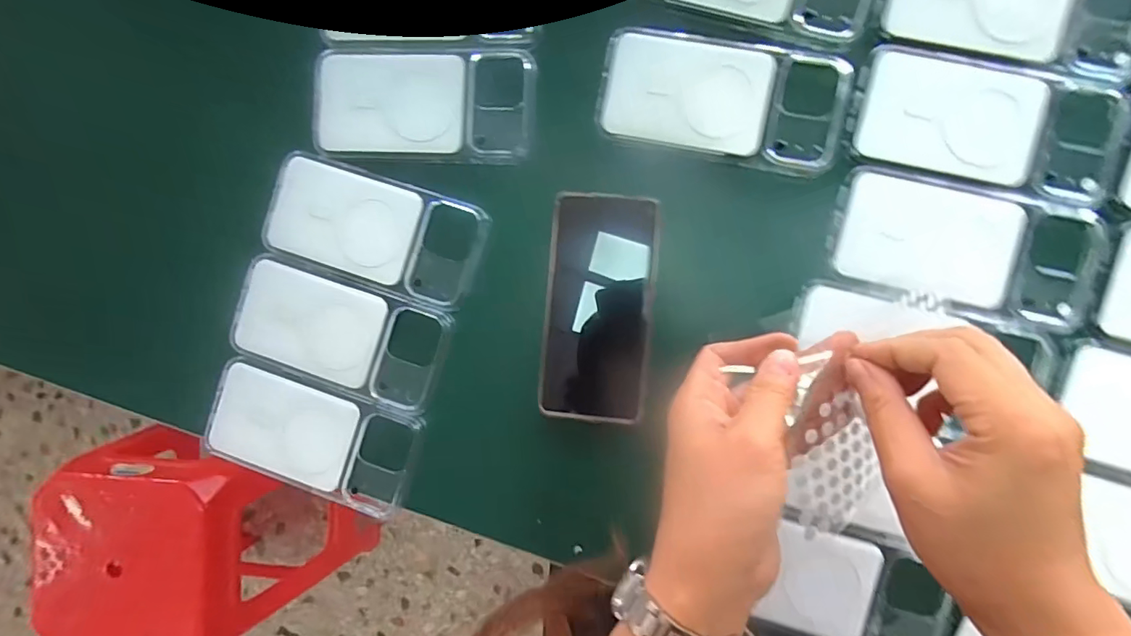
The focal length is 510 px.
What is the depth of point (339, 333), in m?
0.38
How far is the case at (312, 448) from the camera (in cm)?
38.4
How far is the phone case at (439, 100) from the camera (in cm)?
37.5
